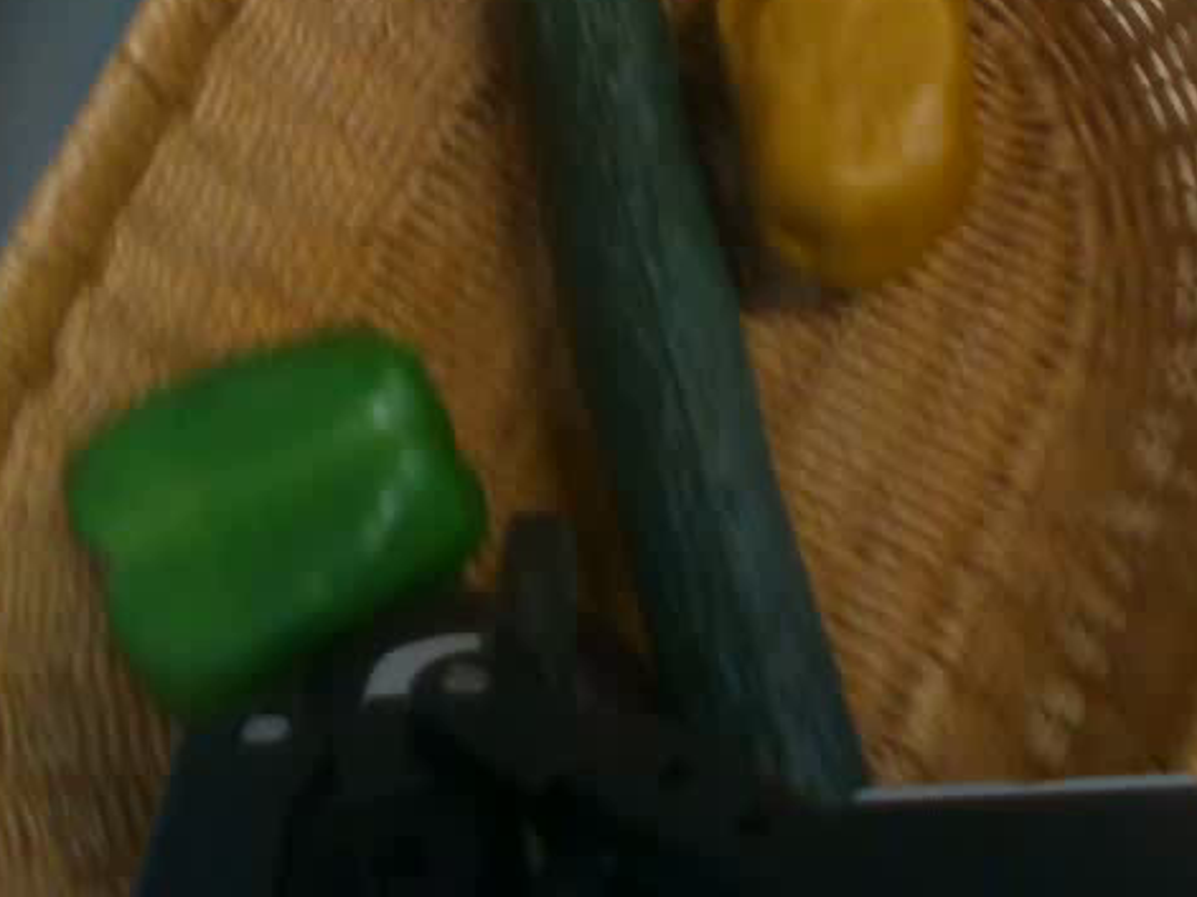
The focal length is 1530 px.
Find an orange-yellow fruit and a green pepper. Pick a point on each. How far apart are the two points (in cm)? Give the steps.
Orange-yellow fruit: pixel (852, 82), depth ≈ 32.7 cm
Green pepper: pixel (275, 504), depth ≈ 30.7 cm
Offset in the image plane ≈ 14.7 cm
Depth offset = 32.7 − 30.7 = 2.0 cm
Total distance = √(offset in the image plane² + depth offset²) = √(14.7² + 2.0²) = 14.8 cm
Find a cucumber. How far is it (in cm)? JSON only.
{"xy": [656, 316], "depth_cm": 32.6}
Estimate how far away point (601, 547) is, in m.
0.363
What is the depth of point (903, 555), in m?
0.353
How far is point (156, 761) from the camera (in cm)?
33.5
